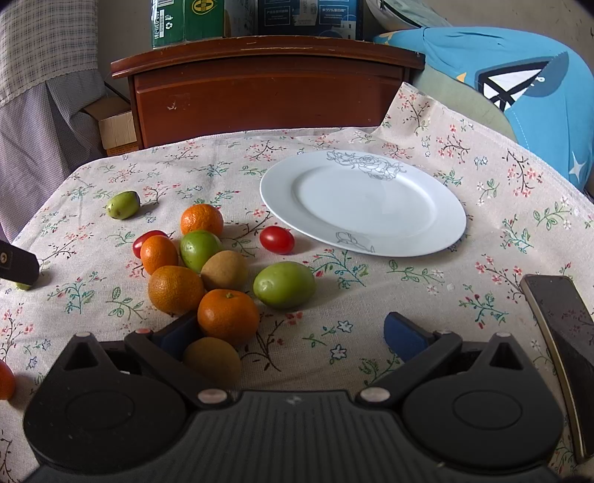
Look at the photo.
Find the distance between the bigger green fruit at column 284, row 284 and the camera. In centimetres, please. 15.0
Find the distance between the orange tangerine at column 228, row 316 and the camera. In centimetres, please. 12.8
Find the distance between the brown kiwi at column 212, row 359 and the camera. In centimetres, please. 10.0
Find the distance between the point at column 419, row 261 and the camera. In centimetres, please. 19.7
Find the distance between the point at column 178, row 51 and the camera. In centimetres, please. 28.8
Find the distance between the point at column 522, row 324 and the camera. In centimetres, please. 14.1
